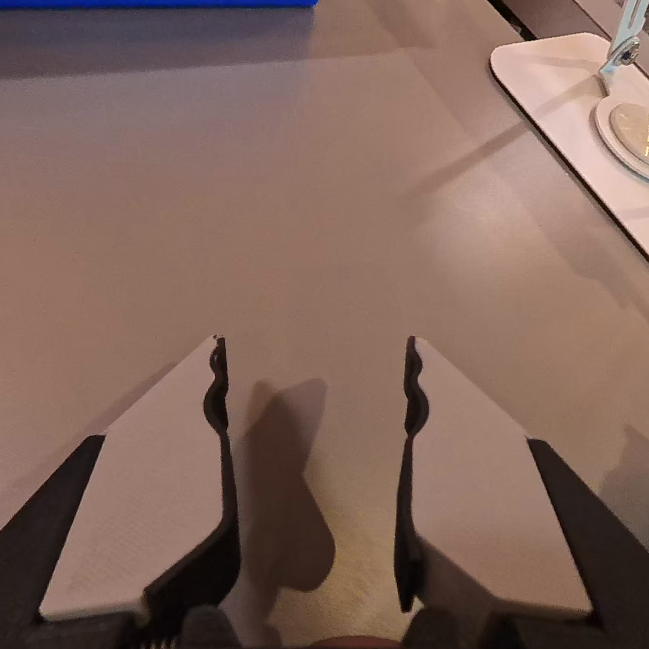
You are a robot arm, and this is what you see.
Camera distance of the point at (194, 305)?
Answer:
7.4 inches
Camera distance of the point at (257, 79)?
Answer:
10.5 inches
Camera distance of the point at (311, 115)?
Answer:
10.5 inches
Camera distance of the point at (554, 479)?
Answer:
3.1 inches
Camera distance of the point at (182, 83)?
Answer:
9.8 inches
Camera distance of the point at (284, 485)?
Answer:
6.3 inches
